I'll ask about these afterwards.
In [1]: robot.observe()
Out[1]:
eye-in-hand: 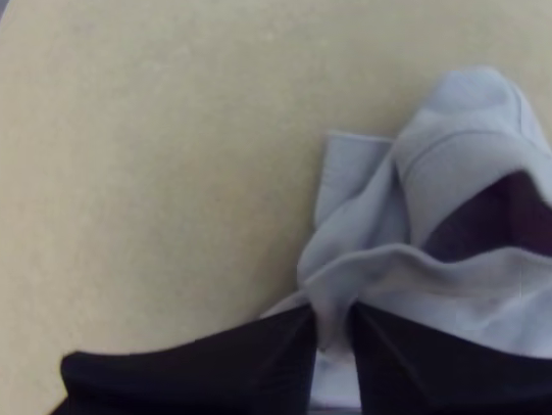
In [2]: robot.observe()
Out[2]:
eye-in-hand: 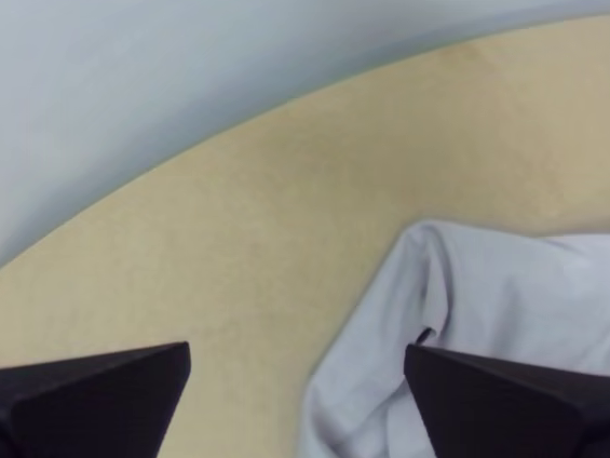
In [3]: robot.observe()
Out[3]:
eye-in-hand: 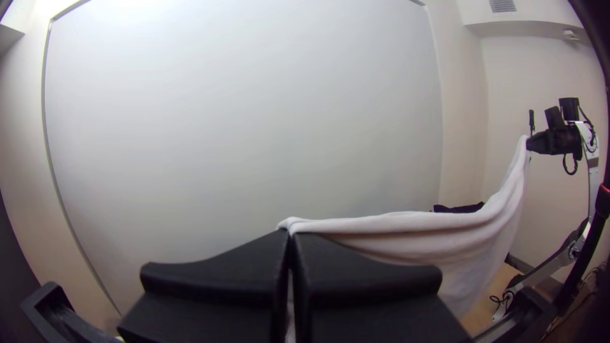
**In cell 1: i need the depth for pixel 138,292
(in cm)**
Maybe 13.5 cm.

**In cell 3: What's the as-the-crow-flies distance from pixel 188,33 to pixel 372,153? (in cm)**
That's roughly 83.7 cm.

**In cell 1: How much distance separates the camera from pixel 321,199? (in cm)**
The camera is 13.1 cm from pixel 321,199.

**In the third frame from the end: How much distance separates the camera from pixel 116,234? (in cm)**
I'd estimate 13.5 cm.

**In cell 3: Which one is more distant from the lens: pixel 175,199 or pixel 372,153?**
The more distant is pixel 372,153.

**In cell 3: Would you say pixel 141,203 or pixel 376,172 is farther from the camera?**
Pixel 376,172 is the farther one.

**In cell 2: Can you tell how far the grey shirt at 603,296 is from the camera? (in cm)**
Looks like 21.5 cm.

